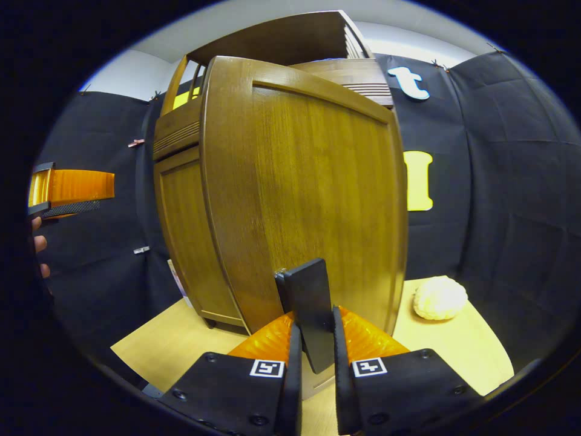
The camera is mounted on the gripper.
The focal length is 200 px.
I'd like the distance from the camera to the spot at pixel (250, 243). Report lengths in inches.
5.1 inches
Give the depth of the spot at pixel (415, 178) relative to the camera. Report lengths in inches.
30.3 inches
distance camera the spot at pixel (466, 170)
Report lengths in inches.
27.1 inches
